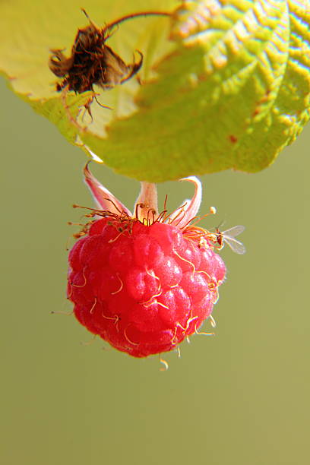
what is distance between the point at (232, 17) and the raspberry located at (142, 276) 3.0 centimetres.
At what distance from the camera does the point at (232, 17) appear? 6.0 centimetres.
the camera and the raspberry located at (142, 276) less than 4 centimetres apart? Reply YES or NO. NO.
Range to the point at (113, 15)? 6.1 centimetres.
